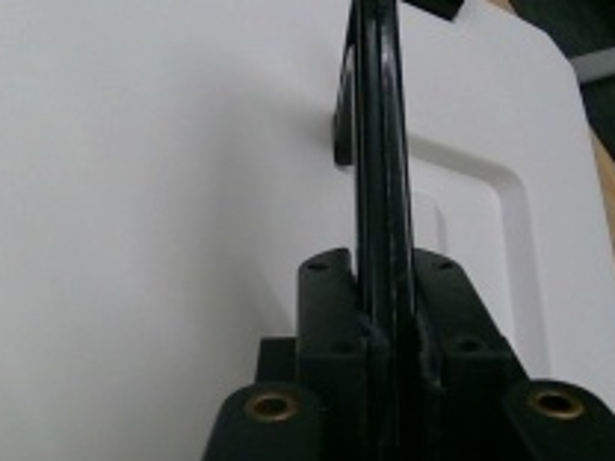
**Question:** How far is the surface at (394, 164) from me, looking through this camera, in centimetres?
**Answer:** ~10.2 cm.

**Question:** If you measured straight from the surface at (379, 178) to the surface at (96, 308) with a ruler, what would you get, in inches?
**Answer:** ~3.9 in.

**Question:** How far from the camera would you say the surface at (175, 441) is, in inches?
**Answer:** ~6.4 in.

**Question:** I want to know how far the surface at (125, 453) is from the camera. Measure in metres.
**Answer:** ~0.155 m.

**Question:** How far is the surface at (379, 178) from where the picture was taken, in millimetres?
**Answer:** ~100 mm.

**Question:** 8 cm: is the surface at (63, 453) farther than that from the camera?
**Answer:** Yes.

